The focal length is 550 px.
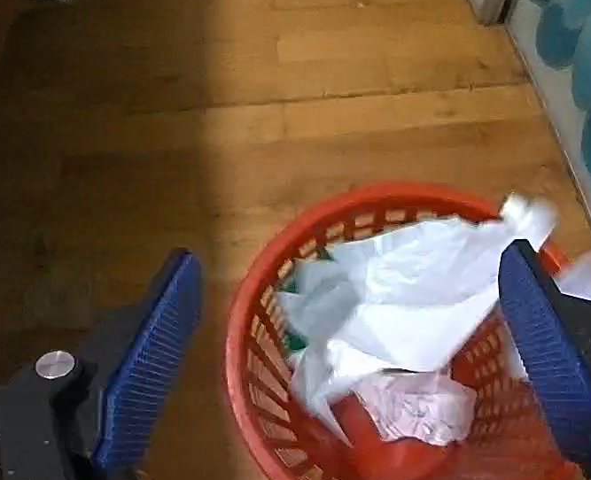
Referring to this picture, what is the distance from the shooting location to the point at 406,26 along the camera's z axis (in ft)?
2.657

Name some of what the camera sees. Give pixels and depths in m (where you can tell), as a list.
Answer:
- red plastic basket (260, 291): 0.375 m
- white plastic bag (411, 291)

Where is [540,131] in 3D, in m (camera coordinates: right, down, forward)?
(0.355, -0.148, 0.722)

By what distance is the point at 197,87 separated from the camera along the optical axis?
751 millimetres

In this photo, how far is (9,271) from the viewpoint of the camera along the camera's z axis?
63.0 cm

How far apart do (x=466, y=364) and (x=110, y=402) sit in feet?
1.709

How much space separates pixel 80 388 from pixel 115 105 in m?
0.726

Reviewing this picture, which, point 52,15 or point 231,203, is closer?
point 231,203

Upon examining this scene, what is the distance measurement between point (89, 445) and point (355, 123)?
696 mm

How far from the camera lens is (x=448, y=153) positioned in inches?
27.94

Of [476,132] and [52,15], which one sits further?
[52,15]

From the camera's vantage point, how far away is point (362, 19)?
2.673 feet

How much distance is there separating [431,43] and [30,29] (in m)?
0.673

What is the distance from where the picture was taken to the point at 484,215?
0.404 meters

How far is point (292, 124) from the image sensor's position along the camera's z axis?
0.726 metres

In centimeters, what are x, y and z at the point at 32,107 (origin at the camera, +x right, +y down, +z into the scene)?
(-39.8, -17.8, 73.3)

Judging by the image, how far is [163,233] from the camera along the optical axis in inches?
25.87

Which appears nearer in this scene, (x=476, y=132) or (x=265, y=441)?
(x=265, y=441)
